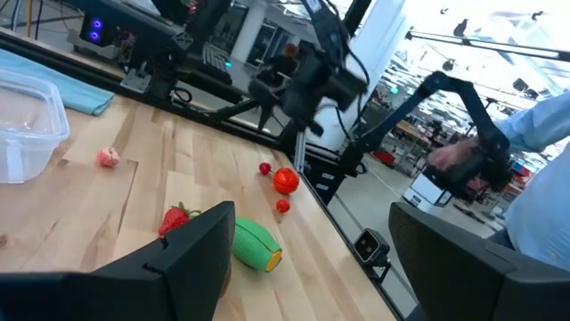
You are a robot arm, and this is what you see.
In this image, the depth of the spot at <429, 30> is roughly 425 centimeters.
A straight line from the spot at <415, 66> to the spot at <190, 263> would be 502 centimeters long.
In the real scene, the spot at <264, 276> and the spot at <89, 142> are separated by 34 centimeters, point to point.
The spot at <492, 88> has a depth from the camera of 380 centimeters.
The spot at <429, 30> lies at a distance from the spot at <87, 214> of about 500 centimeters.
